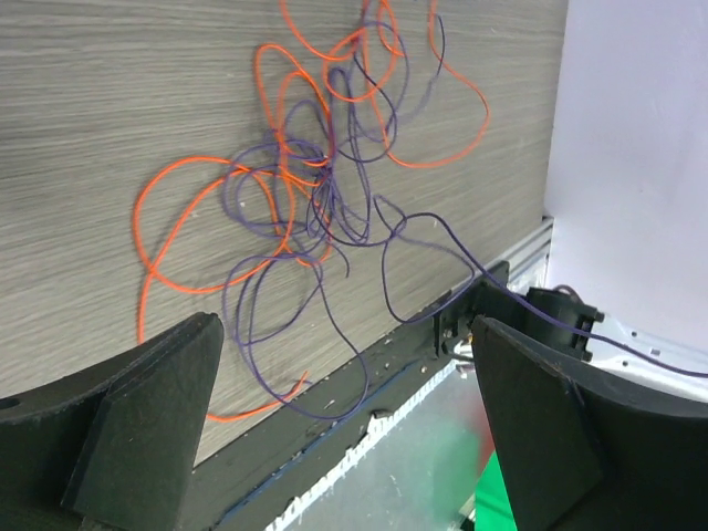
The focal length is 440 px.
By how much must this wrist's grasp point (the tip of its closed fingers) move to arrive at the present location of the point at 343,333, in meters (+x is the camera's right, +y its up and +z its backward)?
(-0.007, -0.041, -0.247)

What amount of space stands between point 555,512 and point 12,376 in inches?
9.36

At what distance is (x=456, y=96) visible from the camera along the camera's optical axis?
17.75 inches

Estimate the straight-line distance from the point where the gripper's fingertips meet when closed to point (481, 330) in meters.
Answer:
0.045

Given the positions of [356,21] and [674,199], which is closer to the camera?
[356,21]

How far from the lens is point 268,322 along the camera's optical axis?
1.063ft

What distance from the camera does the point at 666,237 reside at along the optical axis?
672 millimetres

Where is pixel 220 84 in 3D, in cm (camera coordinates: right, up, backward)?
(-7.9, 10.7, -25.3)

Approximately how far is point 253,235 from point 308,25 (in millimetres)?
145

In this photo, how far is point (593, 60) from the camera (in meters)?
0.652

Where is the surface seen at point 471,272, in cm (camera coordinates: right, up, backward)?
(15.5, -0.6, -57.9)

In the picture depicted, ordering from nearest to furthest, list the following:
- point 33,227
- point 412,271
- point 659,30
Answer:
point 33,227
point 412,271
point 659,30

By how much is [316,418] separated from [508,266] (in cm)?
39.5

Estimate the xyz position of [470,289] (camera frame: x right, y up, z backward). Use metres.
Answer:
(0.151, -0.028, -0.568)

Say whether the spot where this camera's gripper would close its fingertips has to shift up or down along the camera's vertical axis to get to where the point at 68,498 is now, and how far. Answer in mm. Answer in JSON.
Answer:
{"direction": "down", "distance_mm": 19}

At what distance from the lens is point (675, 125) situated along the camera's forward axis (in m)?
0.618

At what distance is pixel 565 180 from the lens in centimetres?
73.5

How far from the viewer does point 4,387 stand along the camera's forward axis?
0.673ft

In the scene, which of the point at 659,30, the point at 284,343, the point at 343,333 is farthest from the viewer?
the point at 659,30

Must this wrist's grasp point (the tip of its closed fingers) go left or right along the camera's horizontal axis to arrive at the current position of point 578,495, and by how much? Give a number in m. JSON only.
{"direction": "right", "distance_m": 0.045}

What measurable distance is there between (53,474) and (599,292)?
851mm

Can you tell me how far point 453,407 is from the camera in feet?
2.073

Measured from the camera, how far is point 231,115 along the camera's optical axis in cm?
26.3

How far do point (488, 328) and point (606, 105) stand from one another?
0.688m

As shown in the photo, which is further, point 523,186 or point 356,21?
point 523,186

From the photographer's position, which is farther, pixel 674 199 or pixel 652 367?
pixel 674 199

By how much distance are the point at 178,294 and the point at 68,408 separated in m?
0.204
